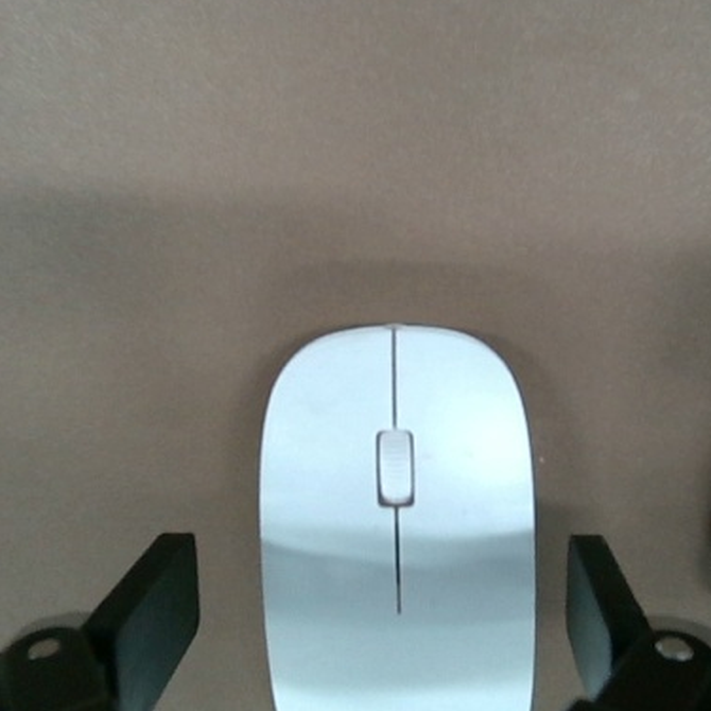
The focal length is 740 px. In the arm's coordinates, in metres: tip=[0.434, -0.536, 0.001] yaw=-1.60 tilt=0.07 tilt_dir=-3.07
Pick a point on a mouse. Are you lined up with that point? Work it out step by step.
Mouse: at (398, 543)
Going straight down, the gripper lands at: (381, 591)
Offset right in the image ≈ 0.004 m
Offset up in the image ≈ 0.018 m
Image right, in the arm's axes = (cos(yaw), sin(yaw)) = (cos(-1.60), sin(-1.60)) = (-0.029, -1.000)
Image up, in the arm's axes = (-sin(yaw), cos(yaw)) = (1.000, -0.029)
Move = offset right * image right + offset up * image up = 0.004 * (-0.029, -1.000) + 0.018 * (1.000, -0.029) = (0.018, -0.005) m
Goal = tip + move = (0.434, -0.536) + (0.018, -0.005) = (0.452, -0.541) m
Distance to move = sqrt(0.018^2 + (-0.005)^2) = 0.019 m
Lined up (within 0.02 m)? 0.019 < 0.02, so yes
